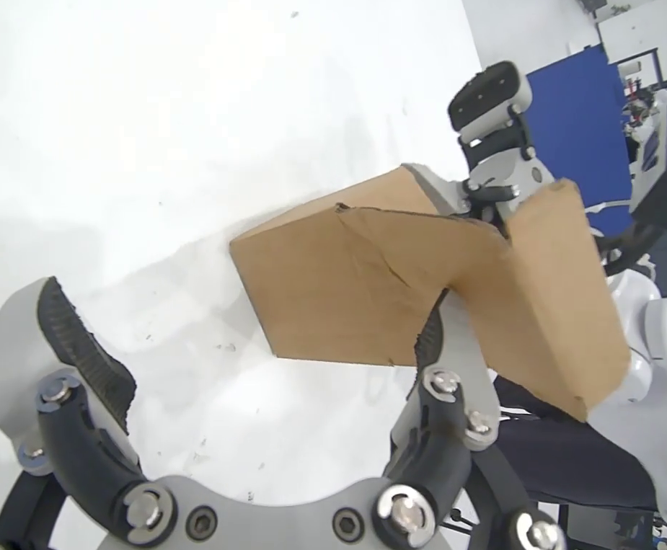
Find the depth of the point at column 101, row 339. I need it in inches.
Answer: The point at column 101, row 339 appears at a camera distance of 6in.
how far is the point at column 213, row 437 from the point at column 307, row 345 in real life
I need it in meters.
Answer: The straight-line distance between the point at column 307, row 345 and the point at column 213, row 437 is 0.07m.
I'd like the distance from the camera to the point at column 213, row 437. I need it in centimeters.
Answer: Relative to the camera, the point at column 213, row 437 sits at a depth of 18cm.
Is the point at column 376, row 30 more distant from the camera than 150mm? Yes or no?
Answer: yes
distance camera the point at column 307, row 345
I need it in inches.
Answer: Seen from the camera, the point at column 307, row 345 lies at a depth of 8in.
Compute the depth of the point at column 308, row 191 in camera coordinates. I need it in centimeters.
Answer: The distance between the lens and the point at column 308, row 191 is 26cm.
